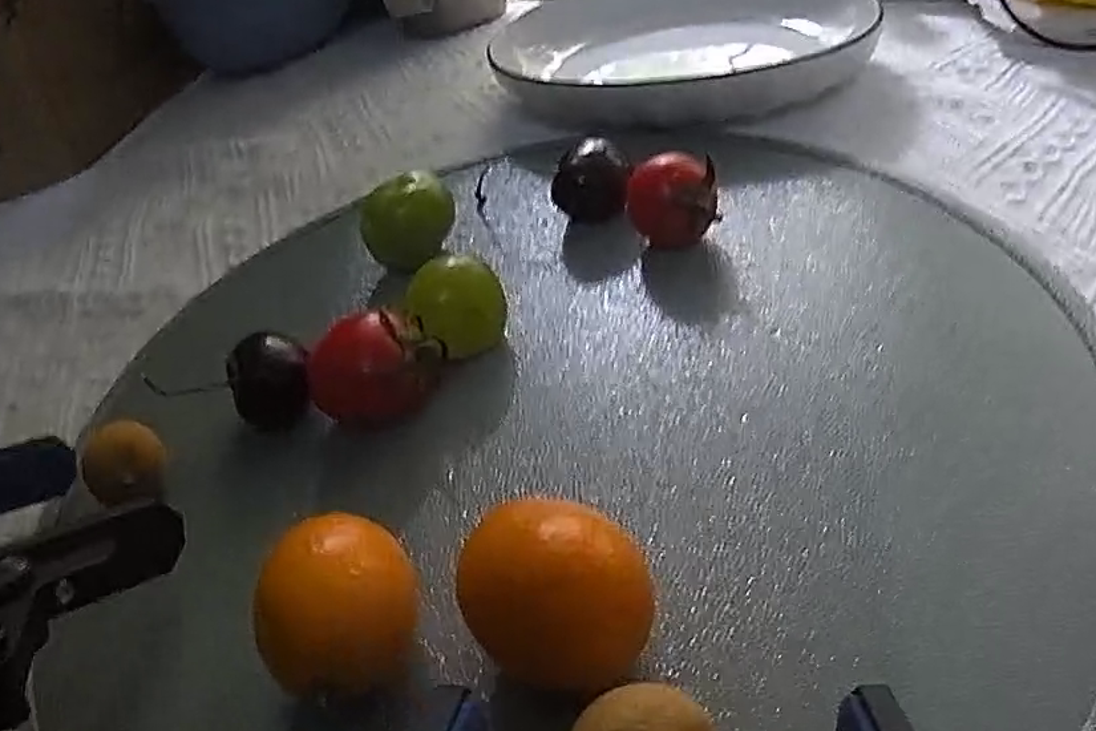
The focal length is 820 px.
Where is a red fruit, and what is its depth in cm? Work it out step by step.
Position in the image: (674, 208)
Edge pixels: (626, 200), (716, 200)
Size in pixels = 716 − 626 = 90 px
Physical size ≈ 2.6 cm
Depth = focal length × physical size ÷ size in pixels = 820 × 2.6 ÷ 90 = 23.7 cm
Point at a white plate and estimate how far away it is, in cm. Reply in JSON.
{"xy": [719, 40], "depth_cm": 35.8}
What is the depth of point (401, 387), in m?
0.193
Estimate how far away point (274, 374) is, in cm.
20.0
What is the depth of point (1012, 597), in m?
0.151
